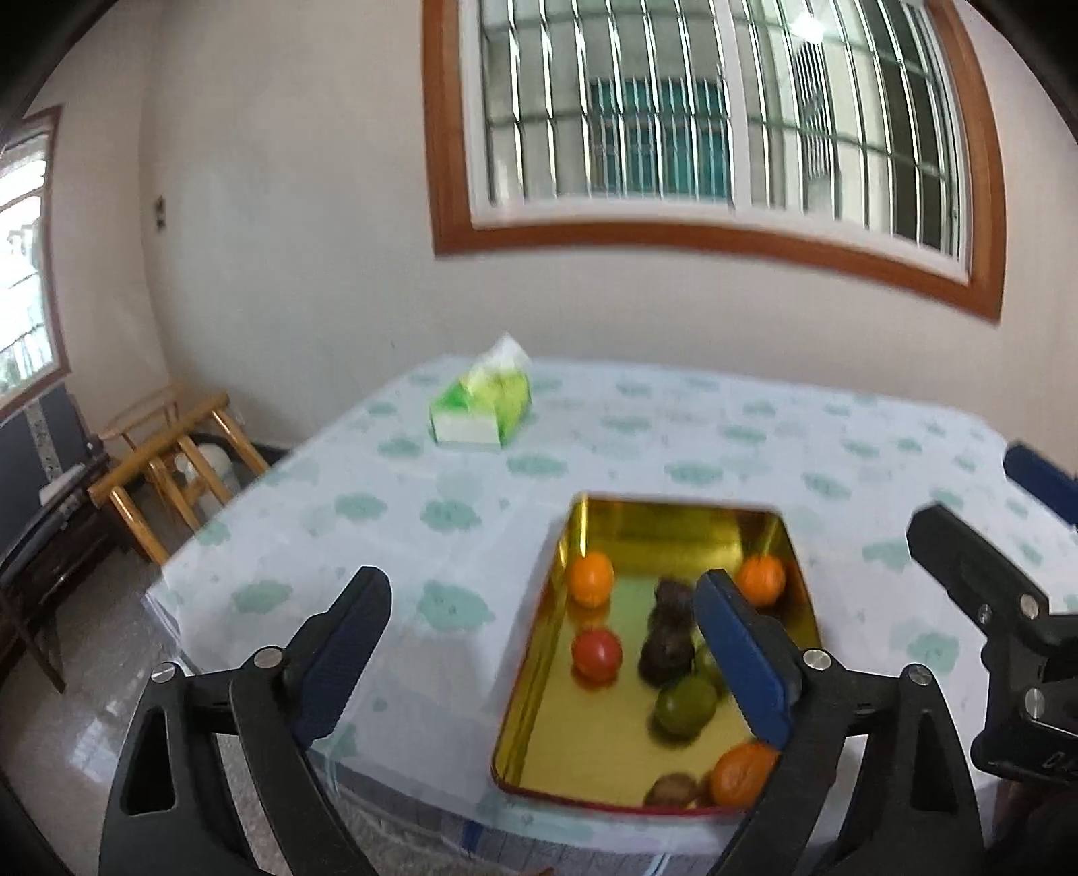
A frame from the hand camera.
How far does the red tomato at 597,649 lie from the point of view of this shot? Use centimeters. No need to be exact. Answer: 23 cm, roughly.
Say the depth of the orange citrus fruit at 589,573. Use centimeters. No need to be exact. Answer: Somewhere near 28 cm.
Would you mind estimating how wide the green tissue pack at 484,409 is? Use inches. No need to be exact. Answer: Roughly 4 in.
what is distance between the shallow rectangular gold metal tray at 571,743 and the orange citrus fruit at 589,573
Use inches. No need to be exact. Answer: Best guess: 5 in.
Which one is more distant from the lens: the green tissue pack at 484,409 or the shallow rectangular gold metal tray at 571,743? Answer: I'd go with the green tissue pack.
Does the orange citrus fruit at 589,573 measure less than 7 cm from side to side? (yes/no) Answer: Yes
